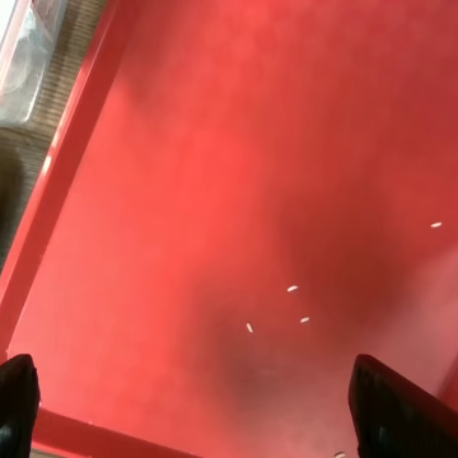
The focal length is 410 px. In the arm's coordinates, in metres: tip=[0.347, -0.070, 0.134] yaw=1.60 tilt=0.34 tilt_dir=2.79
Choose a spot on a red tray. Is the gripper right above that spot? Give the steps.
Red tray: pixel (337, 146)
Spot straight below the gripper: (163, 255)
Offset right in the image ≈ 0.101 m
Offset up in the image ≈ 0.062 m
Image right, in the arm's axes = (cos(yaw), sin(yaw)) = (cos(1.60), sin(1.60)) = (-0.029, 1.000)
Image up, in the arm's axes = (-sin(yaw), cos(yaw)) = (-1.000, -0.029)
Move = offset right · image right + offset up · image up = 0.101 · (-0.029, 1.000) + 0.062 · (-1.000, -0.029) = (-0.065, 0.099) m
Goal = tip + move = (0.347, -0.070) + (-0.065, 0.099) = (0.282, 0.029) m
Length of the move = √((-0.065)² + 0.099²) = 0.118 m
Lined up (within 0.02 m)? 0.118 ≥ 0.02, so no
